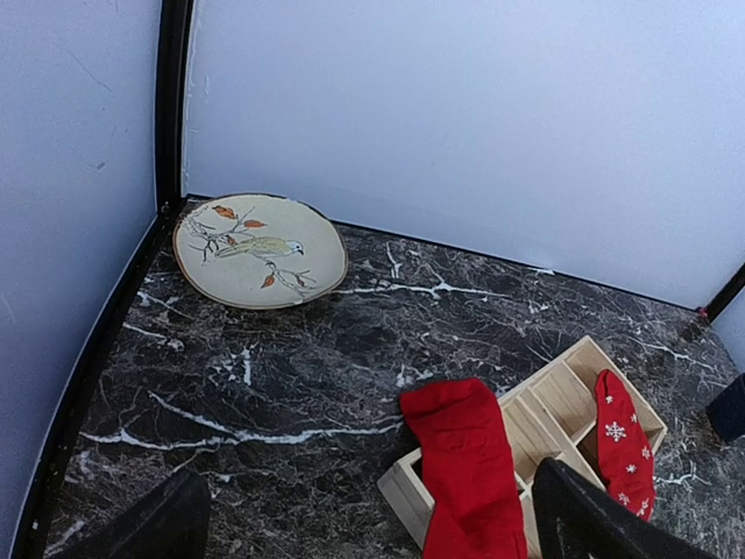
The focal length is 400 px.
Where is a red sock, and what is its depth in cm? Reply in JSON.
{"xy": [454, 416], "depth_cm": 30.8}
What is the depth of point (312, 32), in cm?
39.5
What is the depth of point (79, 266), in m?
0.32
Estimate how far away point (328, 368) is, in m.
0.37
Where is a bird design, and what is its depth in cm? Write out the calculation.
Position in the image: (264, 247)
Endpoints: (226, 247), (303, 247)
Size in the image = 303 - 226 = 77 px
Actual size ~ 9.1 cm
Depth = focal length * actual size / size in the image = 400 * 9.1 / 77 = 47.3 cm
